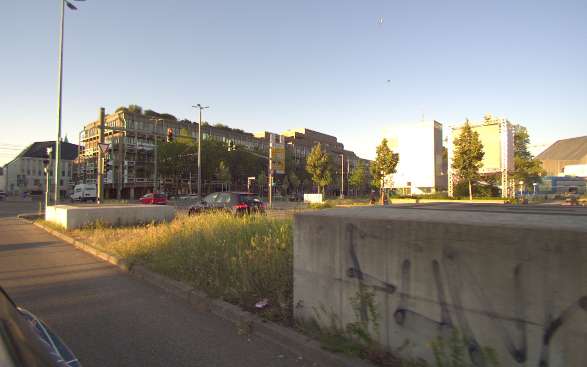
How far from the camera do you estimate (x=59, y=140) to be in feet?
65.6

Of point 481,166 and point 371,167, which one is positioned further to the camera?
point 371,167

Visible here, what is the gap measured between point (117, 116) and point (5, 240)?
242ft

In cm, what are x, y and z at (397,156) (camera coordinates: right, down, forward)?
(966, -223, 2710)

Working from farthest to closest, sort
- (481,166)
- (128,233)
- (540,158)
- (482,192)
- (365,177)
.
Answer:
(540,158) → (365,177) → (482,192) → (481,166) → (128,233)

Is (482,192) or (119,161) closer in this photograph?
(482,192)

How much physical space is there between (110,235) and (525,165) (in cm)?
9685

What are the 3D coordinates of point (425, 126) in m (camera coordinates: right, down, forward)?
(22.99, -9.12, 51.50)

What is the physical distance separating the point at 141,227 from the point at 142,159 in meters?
73.2

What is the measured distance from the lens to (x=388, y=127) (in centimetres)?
5577

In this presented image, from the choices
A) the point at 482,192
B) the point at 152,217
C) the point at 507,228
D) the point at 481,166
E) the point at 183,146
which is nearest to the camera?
the point at 507,228

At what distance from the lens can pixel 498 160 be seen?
30.0 metres

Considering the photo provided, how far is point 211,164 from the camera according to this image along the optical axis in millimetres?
78203

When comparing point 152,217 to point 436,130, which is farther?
point 436,130

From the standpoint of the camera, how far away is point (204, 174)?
260 ft

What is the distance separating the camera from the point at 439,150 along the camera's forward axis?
2067 inches

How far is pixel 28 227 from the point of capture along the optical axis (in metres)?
12.1

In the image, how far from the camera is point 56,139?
2004 centimetres

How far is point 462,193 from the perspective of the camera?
107 ft

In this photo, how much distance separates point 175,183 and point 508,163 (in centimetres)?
6945

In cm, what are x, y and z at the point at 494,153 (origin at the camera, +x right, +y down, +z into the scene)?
(2037, -281, 3017)

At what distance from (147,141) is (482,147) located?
75718mm

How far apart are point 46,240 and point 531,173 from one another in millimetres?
99150
